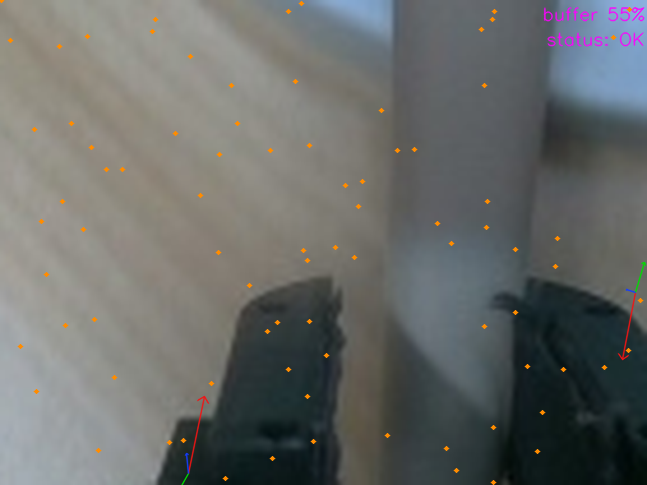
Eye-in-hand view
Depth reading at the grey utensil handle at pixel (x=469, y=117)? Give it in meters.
0.095
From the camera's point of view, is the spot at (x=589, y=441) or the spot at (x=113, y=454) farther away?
spot at (x=113, y=454)
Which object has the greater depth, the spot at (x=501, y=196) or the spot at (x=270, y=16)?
spot at (x=270, y=16)
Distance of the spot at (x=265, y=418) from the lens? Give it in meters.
0.078
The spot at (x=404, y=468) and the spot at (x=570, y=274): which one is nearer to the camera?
spot at (x=404, y=468)
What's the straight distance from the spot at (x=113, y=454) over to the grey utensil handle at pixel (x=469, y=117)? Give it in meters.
0.067
